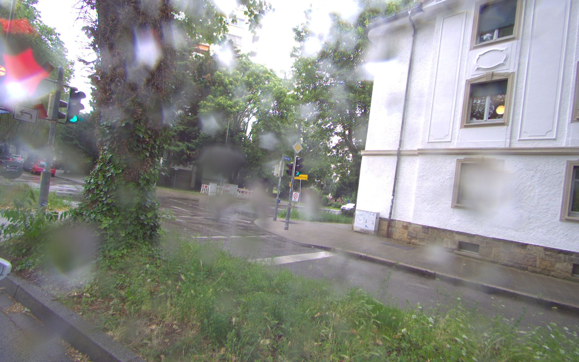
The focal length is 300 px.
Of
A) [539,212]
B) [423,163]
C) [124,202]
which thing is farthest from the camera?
[423,163]

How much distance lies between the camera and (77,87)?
6872 millimetres

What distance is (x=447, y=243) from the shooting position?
37.3 ft

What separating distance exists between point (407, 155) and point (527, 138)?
168 inches

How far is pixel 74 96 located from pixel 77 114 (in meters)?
0.42

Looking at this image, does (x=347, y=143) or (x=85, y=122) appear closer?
(x=85, y=122)

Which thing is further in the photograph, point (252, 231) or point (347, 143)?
point (347, 143)

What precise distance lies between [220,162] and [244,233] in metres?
26.6

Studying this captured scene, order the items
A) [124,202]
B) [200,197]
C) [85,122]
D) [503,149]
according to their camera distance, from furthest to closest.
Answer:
[200,197] → [503,149] → [85,122] → [124,202]

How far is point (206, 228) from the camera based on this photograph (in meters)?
10.0

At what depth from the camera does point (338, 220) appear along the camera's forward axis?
1950 cm

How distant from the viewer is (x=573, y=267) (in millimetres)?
8857

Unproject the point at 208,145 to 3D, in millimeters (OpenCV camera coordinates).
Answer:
(-8912, -4540, 32314)

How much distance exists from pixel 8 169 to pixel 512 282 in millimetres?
15284

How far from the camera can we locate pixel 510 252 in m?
9.93

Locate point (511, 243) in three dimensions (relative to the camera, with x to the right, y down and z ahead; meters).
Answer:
(7.34, 1.76, 9.90)

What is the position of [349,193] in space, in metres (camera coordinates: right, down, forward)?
(12.87, 0.94, 65.57)

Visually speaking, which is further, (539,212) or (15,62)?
(539,212)

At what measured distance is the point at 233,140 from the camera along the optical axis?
114ft

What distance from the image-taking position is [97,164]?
40.8 meters

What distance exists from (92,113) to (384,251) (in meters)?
36.6

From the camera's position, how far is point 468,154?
11195 millimetres

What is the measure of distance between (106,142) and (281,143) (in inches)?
753
